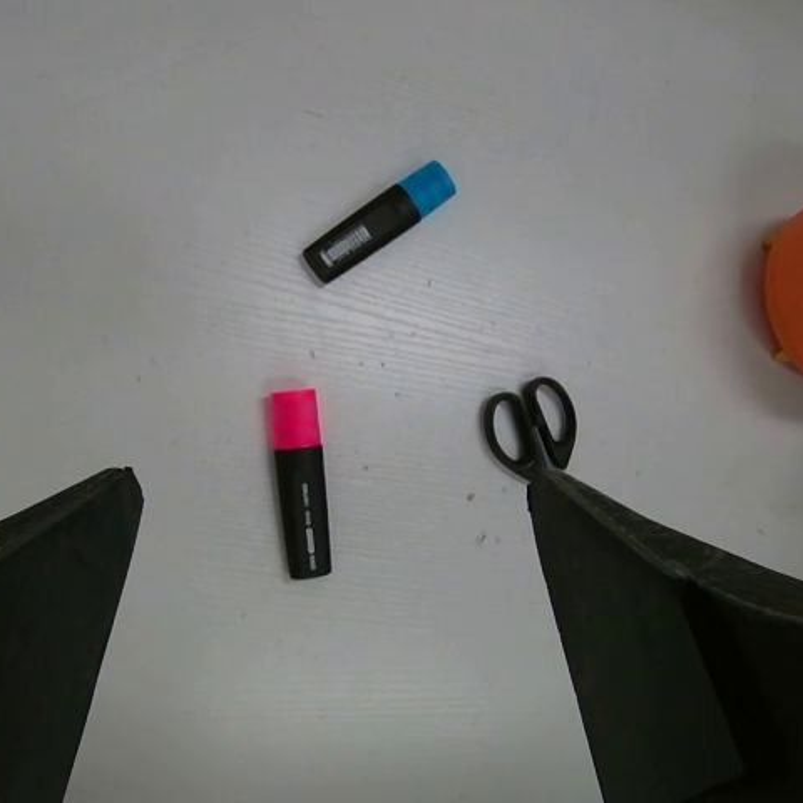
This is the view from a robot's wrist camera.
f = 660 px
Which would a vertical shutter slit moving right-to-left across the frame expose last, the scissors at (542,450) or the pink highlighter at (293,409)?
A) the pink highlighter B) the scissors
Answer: A
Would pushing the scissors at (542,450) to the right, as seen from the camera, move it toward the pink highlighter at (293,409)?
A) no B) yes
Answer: A
